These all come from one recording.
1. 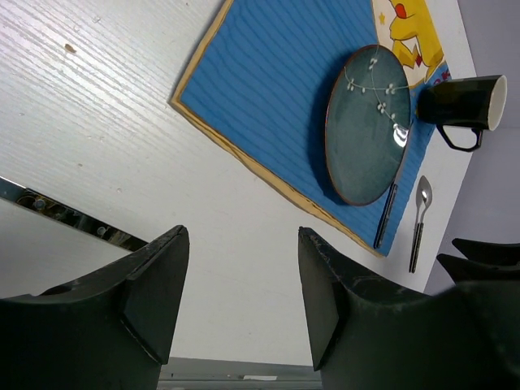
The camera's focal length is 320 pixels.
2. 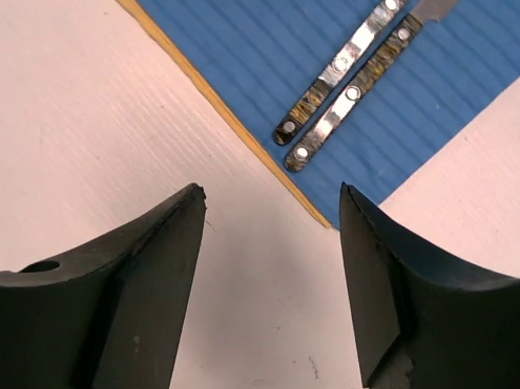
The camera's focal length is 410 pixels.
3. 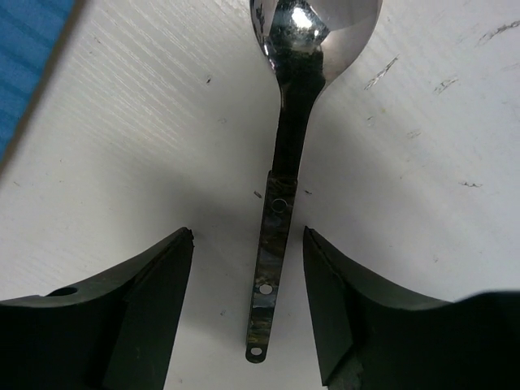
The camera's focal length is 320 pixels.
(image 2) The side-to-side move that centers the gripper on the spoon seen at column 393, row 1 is 6.6 centimeters right.
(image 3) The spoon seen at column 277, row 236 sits 1.6 centimeters from the gripper's fingertips.
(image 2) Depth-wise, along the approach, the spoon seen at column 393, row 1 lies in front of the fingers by 13.4 centimeters.
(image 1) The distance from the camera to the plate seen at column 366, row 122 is 45.0 centimeters.
